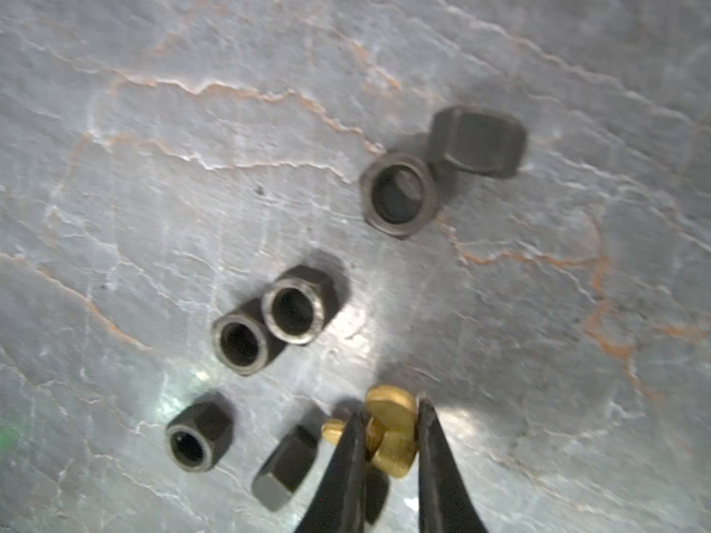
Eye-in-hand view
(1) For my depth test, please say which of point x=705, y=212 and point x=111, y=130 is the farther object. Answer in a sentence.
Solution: For point x=705, y=212 versus point x=111, y=130, the deeper object is point x=111, y=130.
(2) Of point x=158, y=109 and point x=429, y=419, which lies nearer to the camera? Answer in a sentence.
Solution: Weighing point x=158, y=109 against point x=429, y=419 for camera distance, the nearer is point x=429, y=419.
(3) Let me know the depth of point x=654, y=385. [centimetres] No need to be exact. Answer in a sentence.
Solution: In camera coordinates, point x=654, y=385 has a depth of 8 cm.
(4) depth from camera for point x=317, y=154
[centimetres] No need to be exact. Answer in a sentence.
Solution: In camera coordinates, point x=317, y=154 has a depth of 9 cm.
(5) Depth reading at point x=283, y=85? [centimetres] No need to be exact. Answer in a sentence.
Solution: The photo places point x=283, y=85 at a depth of 9 cm.
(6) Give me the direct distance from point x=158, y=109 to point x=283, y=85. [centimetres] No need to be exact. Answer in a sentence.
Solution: Measured point to point, point x=158, y=109 and point x=283, y=85 are 5 cm apart.
